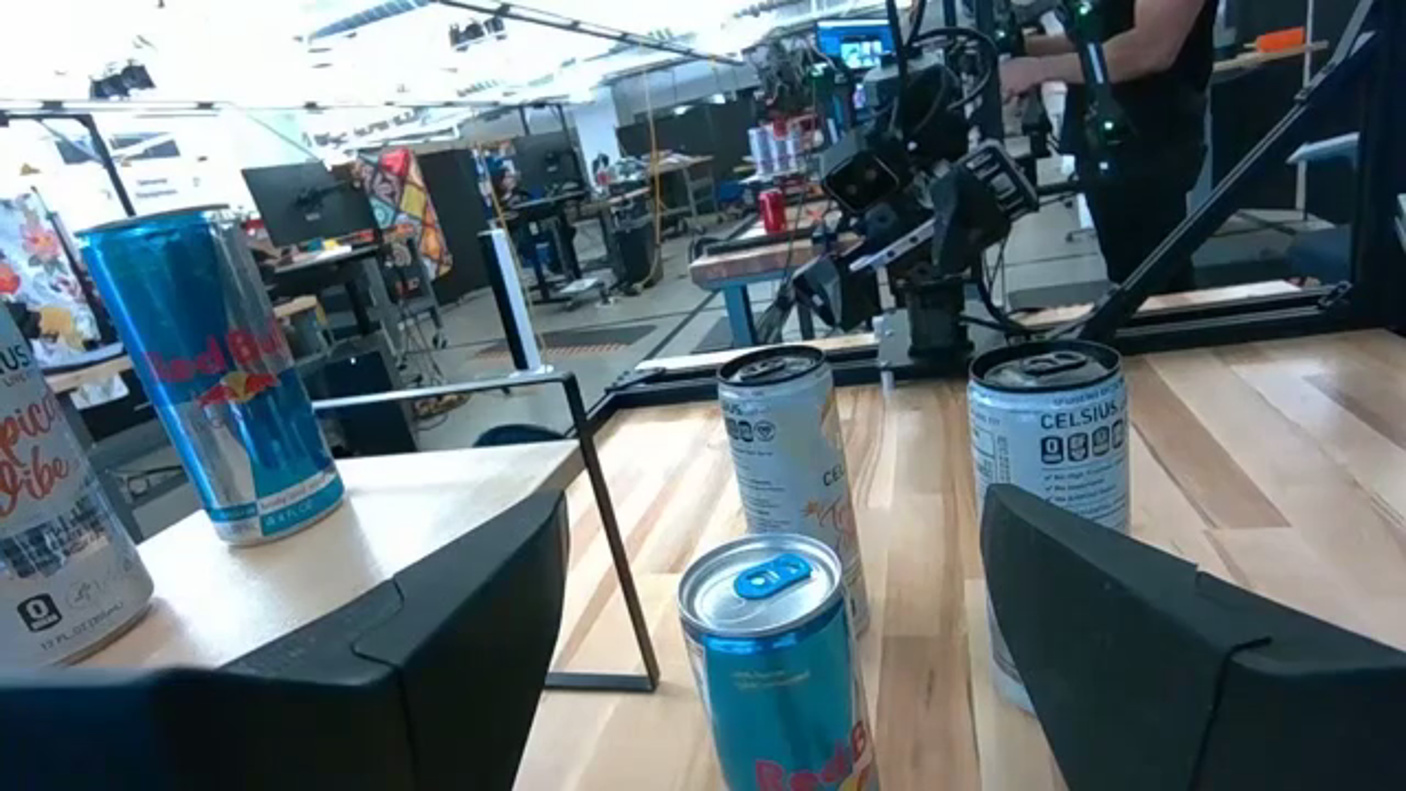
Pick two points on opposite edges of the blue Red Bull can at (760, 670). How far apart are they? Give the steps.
Physical size ≈ 4.9 cm
Edges: (696, 681), (855, 655)
Size in the image = √((855 - 696)² + (681 - 655)²) = 161 px
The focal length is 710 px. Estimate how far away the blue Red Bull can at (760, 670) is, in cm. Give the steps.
Depth = focal length · physical size / size in the image = 710 · 4.9 / 161 = 21.6 cm
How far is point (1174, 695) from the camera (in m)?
0.067
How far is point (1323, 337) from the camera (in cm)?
62.2
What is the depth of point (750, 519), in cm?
37.4
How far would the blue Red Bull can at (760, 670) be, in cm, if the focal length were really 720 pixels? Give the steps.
Depth = focal length · physical size / size in the image = 720 · 4.9 / 161 = 21.9 cm
